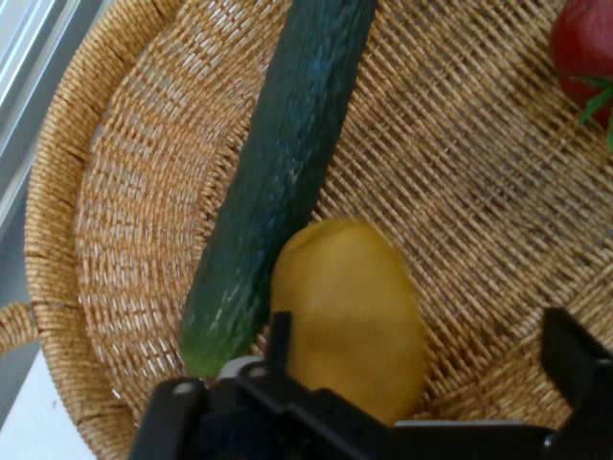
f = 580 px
Work out how far the wicker basket at pixel (48, 220) is from the camera's viewpoint. -> approximately 0.280m
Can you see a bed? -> nope
